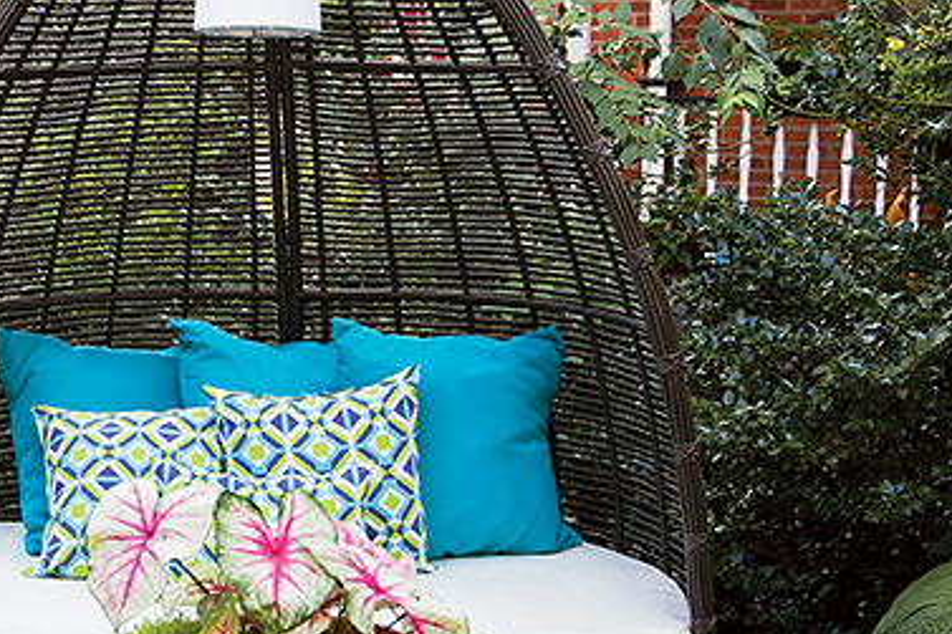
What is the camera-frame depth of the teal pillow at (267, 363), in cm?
334.2
